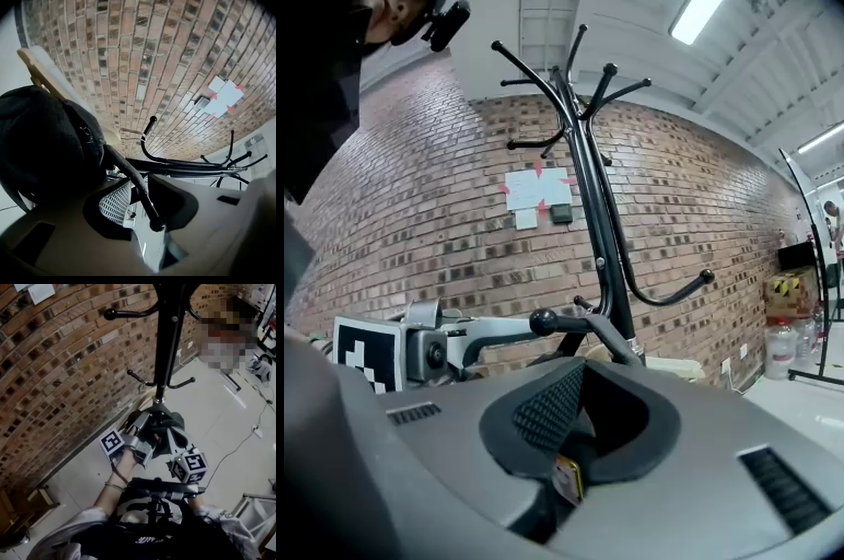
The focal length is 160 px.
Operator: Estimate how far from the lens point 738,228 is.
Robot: approximately 785mm
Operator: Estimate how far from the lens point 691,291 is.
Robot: approximately 177mm
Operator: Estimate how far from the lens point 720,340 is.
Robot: approximately 689mm
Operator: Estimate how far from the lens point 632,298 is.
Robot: approximately 663mm
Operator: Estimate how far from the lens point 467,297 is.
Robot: approximately 620mm
